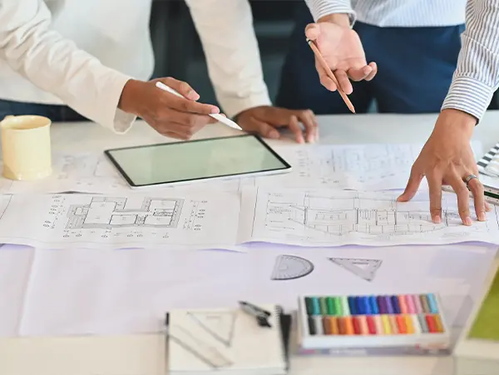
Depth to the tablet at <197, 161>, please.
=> Approximately 1.7 meters.
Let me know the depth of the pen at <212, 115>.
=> That's 1.6 meters.
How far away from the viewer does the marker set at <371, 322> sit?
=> Roughly 1.2 meters.
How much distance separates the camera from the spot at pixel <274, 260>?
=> Roughly 1.4 meters.
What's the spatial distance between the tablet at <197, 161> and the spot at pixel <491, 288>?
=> approx 0.5 meters
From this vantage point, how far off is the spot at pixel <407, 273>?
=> 1.4 meters, roughly.
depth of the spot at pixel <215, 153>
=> Its depth is about 1.7 meters.
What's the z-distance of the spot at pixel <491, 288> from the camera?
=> The depth is 1.3 meters.
